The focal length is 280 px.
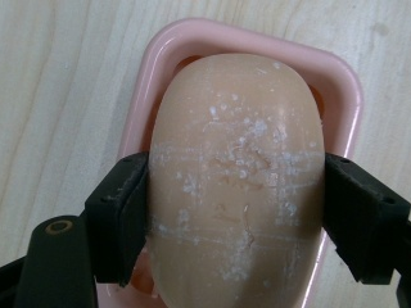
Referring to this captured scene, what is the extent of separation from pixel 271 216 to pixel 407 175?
10.4cm

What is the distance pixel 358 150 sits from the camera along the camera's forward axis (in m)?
0.136

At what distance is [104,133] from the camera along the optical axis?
5.27 inches

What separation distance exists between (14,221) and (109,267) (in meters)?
0.096

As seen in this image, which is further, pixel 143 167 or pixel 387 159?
pixel 387 159

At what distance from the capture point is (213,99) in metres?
0.078

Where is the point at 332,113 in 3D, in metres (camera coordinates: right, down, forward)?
(0.048, -0.015, 0.105)

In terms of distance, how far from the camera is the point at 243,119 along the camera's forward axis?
0.076 meters

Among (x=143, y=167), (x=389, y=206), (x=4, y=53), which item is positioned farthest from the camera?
(x=4, y=53)

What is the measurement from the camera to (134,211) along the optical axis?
2.97 inches

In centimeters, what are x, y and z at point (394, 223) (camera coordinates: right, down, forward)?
(4.5, 1.7, 6.5)

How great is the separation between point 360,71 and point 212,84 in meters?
0.094

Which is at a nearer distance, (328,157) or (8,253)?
(328,157)

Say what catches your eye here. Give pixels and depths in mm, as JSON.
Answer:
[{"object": "pink dish", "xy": [347, 82], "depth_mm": 100}, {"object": "soap bar", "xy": [235, 179], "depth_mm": 75}]

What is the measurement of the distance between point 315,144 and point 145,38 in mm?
94

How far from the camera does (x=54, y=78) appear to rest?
0.433 feet

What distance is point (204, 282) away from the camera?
0.075 metres

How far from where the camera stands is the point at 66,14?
13.0 cm
